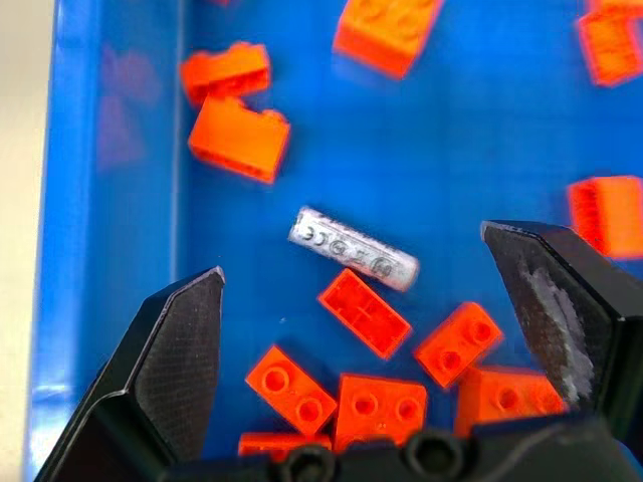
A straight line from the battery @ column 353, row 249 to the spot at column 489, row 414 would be 7.2 centimeters long.
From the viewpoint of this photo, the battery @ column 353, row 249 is 14.3 centimeters away.
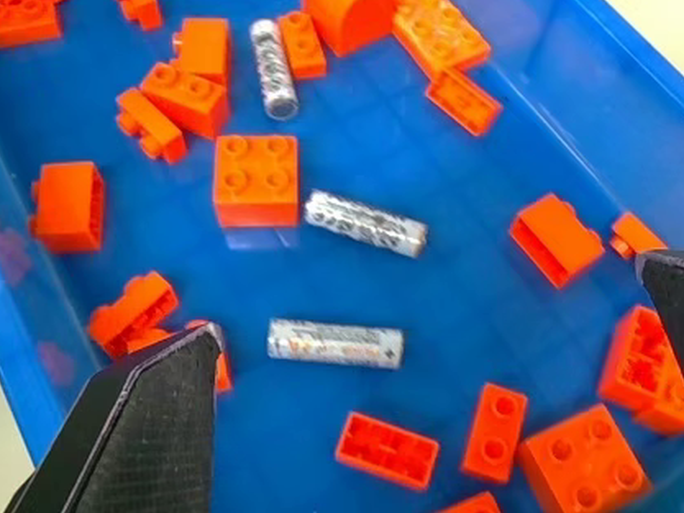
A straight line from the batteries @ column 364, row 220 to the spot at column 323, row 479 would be 8.9 centimeters long.
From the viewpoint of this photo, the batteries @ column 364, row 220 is 23.0 centimeters away.
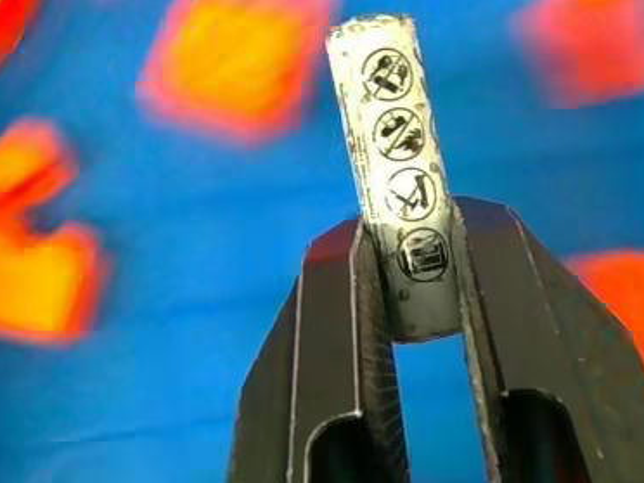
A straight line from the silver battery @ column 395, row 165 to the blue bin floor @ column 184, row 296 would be 7.8 centimeters long.
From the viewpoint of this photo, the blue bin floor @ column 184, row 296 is 15.8 centimeters away.
